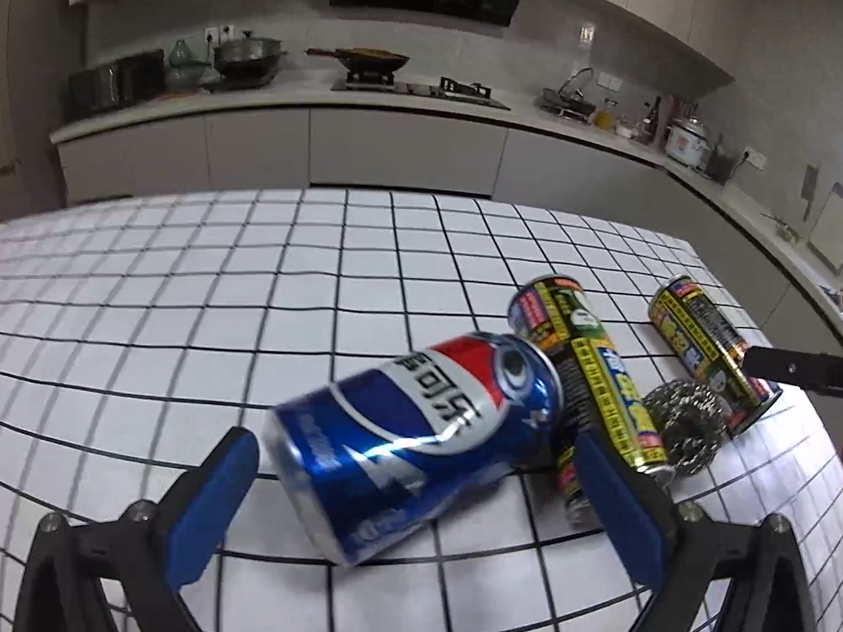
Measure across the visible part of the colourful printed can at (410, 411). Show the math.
Actual span ≈ 5.6 cm
Endpoints: (385, 363), (455, 497)
Apparent span = √((455 − 385)² + (497 − 363)²) = 151 px
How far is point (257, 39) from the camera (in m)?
1.209
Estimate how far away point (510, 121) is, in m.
1.335
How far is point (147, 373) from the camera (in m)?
0.189
